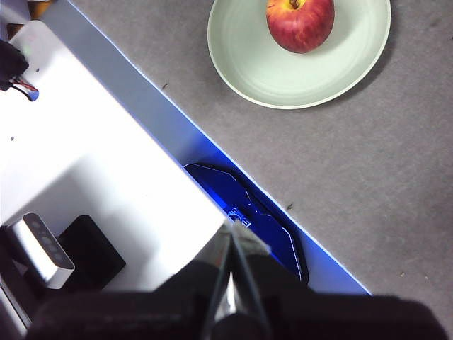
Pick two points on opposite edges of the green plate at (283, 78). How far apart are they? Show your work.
Real size ≈ 18.7 cm
Edges: (210, 54), (380, 54)
Apparent size = 380 − 210 = 170 px
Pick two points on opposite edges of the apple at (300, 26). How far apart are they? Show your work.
Real size ≈ 6.4 cm
Edges: (268, 26), (332, 26)
Apparent size = 332 − 268 = 64 px
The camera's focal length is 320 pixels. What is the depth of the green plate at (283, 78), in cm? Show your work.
Depth = focal length × real size ÷ apparent size = 320 × 18.7 ÷ 170 = 35.2 cm
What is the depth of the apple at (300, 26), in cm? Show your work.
Depth = focal length × real size ÷ apparent size = 320 × 6.4 ÷ 64 = 32.0 cm
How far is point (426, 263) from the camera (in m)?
0.32
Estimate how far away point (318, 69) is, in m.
0.37
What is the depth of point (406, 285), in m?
0.32
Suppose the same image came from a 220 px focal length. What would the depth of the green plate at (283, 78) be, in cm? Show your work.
Depth = focal length × real size ÷ apparent size = 220 × 18.7 ÷ 170 = 24.2 cm
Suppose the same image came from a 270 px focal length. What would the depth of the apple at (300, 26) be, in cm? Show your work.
Depth = focal length × real size ÷ apparent size = 270 × 6.4 ÷ 64 = 27.0 cm
